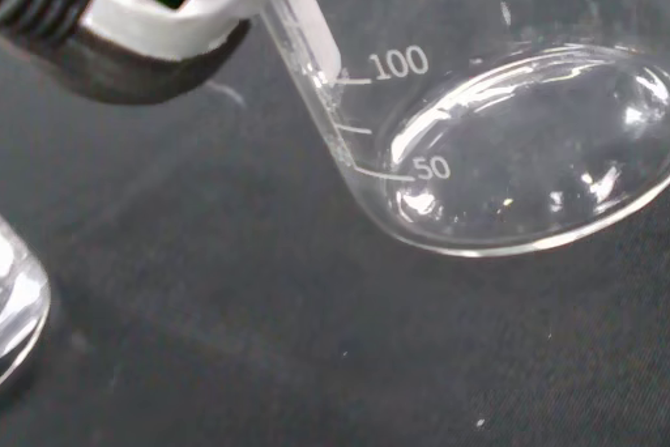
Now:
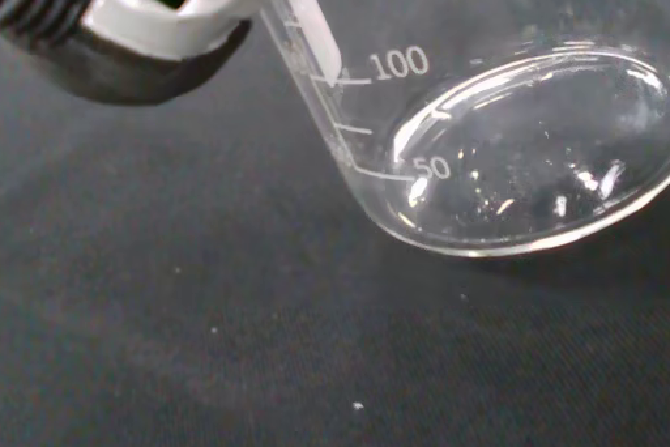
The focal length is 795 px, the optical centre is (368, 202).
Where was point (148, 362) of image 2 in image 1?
[285, 373]
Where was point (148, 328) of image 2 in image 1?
[278, 344]
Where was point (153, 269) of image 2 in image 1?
[271, 294]
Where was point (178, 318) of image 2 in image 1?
[302, 336]
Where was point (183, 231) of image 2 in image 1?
[290, 261]
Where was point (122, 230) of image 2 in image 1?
[234, 257]
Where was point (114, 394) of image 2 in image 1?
[262, 398]
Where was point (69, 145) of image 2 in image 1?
[163, 174]
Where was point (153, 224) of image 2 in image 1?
[261, 253]
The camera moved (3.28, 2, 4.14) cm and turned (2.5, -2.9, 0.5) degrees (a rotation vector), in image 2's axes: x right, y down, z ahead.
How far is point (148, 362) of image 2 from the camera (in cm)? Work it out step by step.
In image 1: (285, 373)
Lens distortion: small
Corrected for the turn = (285, 373) rotated by (-2.5, 2.9, -0.5) degrees = (327, 409)
Disparity in x = 327 - 148 = 179 px
Pixels from centre = 327 - 368 = -41 px
Depth = (focal length × move right - pixels from centre × move ahead) / disparity = (795 × 3.28 - (-41) × 4.14) / 179 = (2607.6 - (-169.74)) / 179 = 2777.34 / 179 = 15.5 cm
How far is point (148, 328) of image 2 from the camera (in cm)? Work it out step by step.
In image 1: (278, 344)
Lens distortion: small
Corrected for the turn = (278, 344) rotated by (-2.5, 2.9, -0.5) degrees = (319, 380)
Disparity in x = 319 - 148 = 171 px
Pixels from centre = 319 - 368 = -49 px
Depth = (focal length × move right - pixels from centre × move ahead) / disparity = (795 × 3.28 - (-49) × 4.14) / 171 = (2607.6 - (-202.86)) / 171 = 2810.46 / 171 = 16.4 cm
